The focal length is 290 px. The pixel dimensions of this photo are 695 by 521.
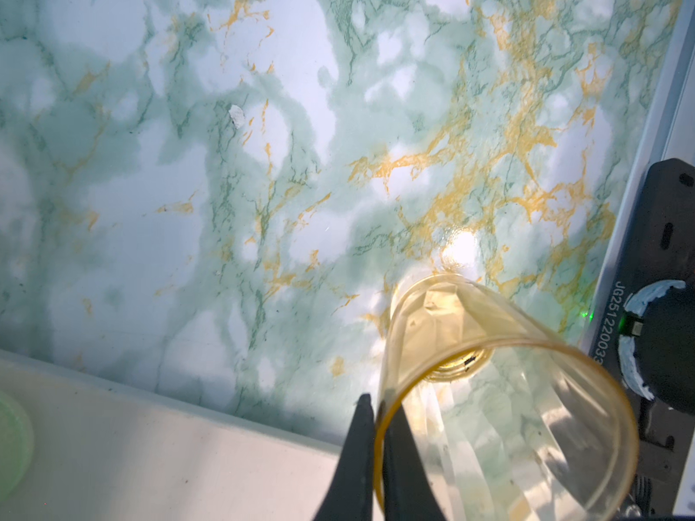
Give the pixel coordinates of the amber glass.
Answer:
(505, 396)

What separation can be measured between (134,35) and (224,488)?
21.3 centimetres

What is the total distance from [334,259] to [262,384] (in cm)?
7.0

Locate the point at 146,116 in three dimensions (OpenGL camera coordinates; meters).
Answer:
(-0.099, 0.067, -0.152)

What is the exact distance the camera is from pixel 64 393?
0.497ft

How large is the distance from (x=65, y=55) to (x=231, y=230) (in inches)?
4.31

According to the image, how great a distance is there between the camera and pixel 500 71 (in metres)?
0.155

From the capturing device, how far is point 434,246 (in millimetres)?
158

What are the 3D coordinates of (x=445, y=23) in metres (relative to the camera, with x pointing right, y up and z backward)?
(0.055, 0.126, -0.154)

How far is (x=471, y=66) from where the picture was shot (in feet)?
0.508

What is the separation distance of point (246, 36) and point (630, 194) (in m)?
0.238

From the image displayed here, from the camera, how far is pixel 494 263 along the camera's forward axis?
16.0cm

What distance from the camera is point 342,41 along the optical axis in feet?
0.501

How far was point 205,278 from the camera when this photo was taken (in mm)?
155

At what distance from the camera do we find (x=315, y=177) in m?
0.155
